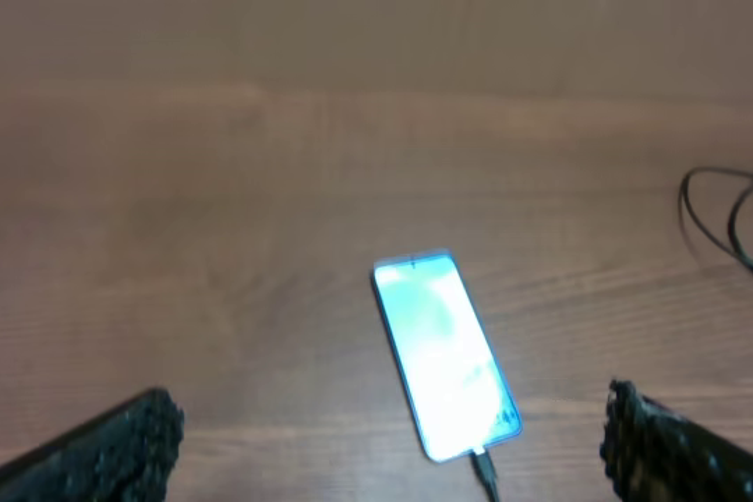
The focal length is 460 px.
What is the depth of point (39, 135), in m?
0.44
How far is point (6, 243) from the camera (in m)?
0.37
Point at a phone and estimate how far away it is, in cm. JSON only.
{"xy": [462, 403], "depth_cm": 33.5}
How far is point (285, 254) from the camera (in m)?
0.40
